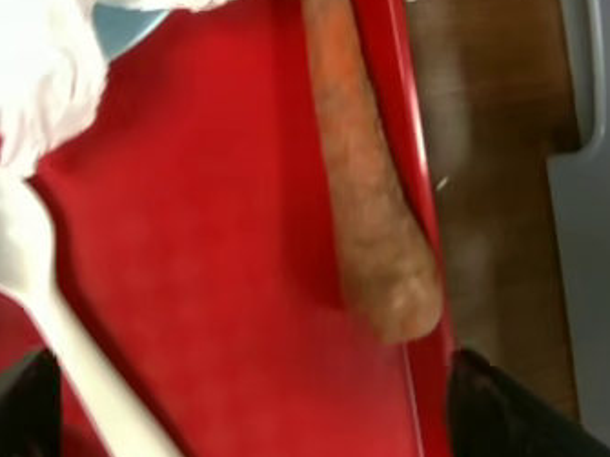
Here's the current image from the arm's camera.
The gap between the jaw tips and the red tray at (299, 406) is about 158 millimeters.
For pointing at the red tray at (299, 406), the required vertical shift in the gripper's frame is down.
